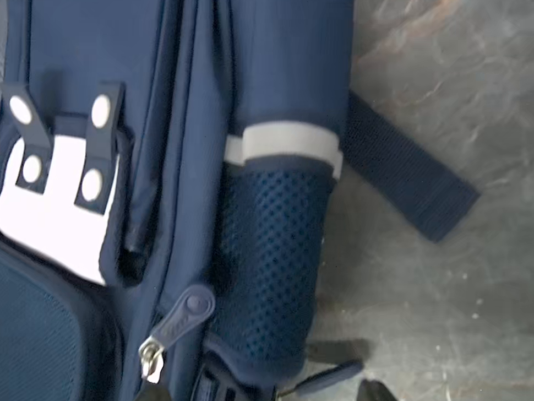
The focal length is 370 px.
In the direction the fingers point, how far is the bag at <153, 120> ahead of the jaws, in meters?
0.092 meters.

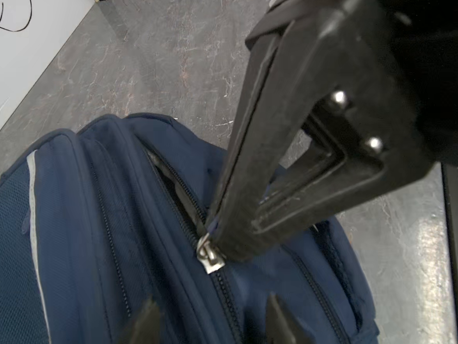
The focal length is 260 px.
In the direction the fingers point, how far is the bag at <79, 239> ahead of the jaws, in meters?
0.041 meters.

